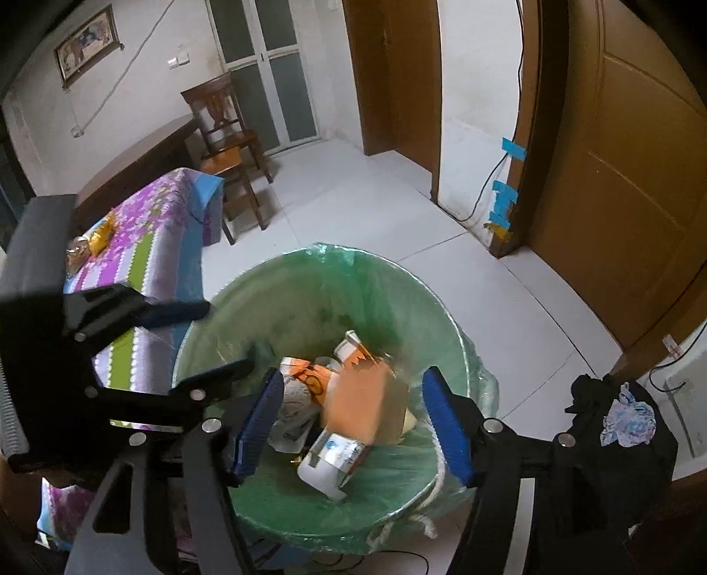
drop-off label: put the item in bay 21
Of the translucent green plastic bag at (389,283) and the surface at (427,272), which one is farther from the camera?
the surface at (427,272)
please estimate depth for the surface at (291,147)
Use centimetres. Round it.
232 centimetres
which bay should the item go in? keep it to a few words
bay 21
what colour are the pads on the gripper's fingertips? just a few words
dark blue
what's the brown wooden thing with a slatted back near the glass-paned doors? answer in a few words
a wooden chair
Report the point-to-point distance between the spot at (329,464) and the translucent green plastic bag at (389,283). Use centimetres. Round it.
19 centimetres
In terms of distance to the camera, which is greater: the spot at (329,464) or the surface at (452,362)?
the spot at (329,464)
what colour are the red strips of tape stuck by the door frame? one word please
blue
